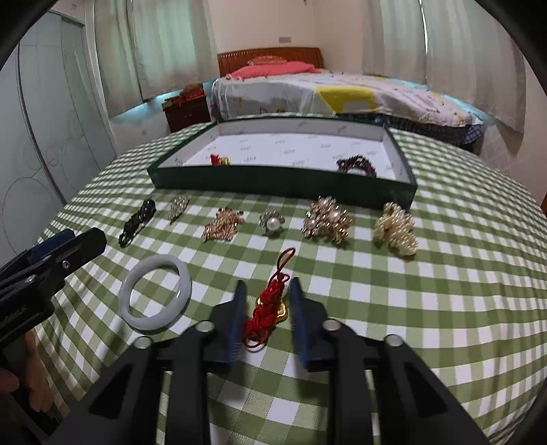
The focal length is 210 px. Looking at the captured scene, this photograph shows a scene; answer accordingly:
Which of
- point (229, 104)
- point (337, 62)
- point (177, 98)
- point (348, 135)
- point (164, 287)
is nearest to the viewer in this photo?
point (164, 287)

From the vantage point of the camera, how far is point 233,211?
20.7 cm

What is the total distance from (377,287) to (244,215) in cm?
13.6

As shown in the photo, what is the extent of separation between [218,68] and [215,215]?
243.9cm

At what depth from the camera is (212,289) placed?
0.147 meters

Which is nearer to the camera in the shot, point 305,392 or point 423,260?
point 305,392

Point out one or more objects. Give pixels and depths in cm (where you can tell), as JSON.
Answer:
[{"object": "tray", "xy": [284, 185], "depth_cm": 20.4}, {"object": "dark bead bracelet", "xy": [356, 164]}, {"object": "bangle", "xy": [154, 260]}, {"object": "red knotted charm", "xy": [270, 301], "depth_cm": 11.8}, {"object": "small red charm", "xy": [217, 160]}]

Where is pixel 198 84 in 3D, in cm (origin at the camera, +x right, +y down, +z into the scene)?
(-70.6, -156.6, 169.1)

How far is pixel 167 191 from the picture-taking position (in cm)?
26.4

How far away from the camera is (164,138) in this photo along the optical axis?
1.665 feet

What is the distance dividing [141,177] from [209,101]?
2256mm

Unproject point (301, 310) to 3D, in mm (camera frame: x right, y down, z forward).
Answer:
(16, 34, 91)

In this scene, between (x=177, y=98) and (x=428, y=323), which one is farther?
(x=177, y=98)

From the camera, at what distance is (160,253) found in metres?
0.181

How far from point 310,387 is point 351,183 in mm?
164

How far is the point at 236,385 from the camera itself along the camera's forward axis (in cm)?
9.7

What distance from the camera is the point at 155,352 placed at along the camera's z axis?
6.4 cm

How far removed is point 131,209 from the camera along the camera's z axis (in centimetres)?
25.0
